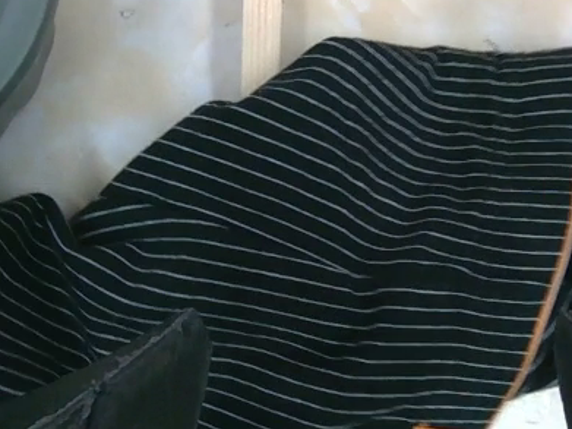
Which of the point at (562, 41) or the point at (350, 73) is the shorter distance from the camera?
the point at (350, 73)
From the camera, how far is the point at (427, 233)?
17.7cm
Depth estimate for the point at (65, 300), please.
18.4cm
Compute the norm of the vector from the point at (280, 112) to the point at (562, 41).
12.6cm
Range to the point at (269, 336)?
17.7cm
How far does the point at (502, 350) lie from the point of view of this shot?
17.7cm
